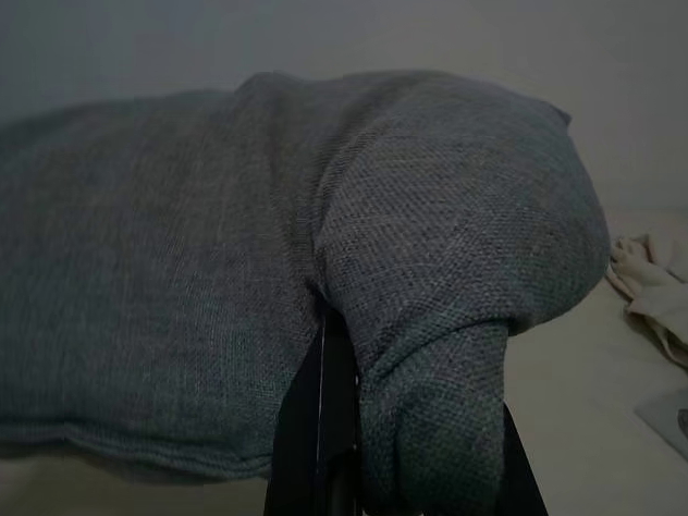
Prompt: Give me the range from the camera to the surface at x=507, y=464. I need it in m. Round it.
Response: 0.06m

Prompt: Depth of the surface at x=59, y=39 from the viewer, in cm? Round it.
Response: 80cm

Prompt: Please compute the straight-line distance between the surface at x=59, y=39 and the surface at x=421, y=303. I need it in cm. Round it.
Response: 99cm

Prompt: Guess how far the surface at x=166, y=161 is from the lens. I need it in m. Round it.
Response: 0.14m

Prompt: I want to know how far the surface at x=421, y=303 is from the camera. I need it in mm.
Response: 69mm

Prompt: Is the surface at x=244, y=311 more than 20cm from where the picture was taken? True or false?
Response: False

